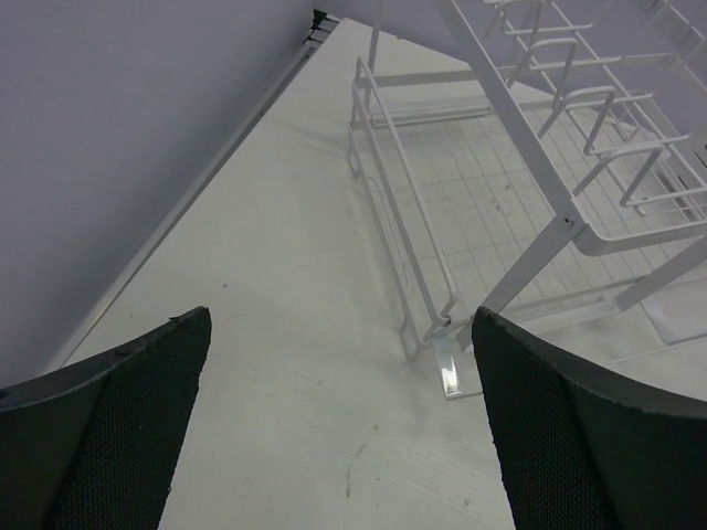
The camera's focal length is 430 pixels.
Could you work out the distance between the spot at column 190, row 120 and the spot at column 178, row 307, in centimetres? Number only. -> 21.5
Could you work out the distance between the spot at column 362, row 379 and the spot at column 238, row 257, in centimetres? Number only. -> 17.4
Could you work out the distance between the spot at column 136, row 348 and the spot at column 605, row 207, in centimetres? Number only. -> 55.7
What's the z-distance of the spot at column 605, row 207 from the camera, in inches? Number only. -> 20.5
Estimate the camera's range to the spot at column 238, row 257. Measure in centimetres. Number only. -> 43.5
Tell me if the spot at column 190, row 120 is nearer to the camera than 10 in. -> no
